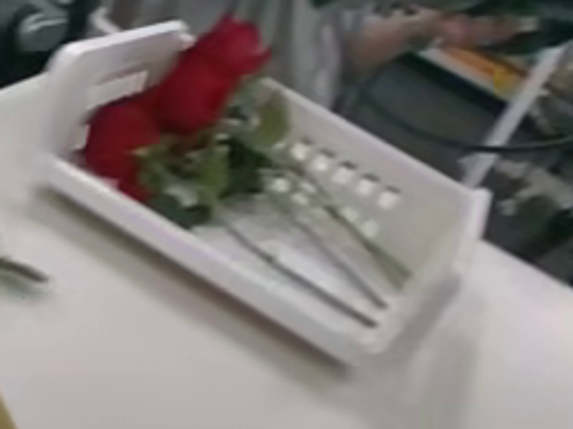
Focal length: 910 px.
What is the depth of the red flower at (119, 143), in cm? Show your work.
Physical span ≈ 5.2 cm
Edge pixels: (88, 136), (143, 149)
Span in the image = √((143 − 88)² + (149 − 136)²) = 57 px
Distance from the camera = focal length × physical span / span in the image = 910 × 5.2 / 57 = 83.0 cm
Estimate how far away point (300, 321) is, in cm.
70.2
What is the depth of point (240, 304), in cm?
75.5
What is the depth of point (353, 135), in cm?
89.8
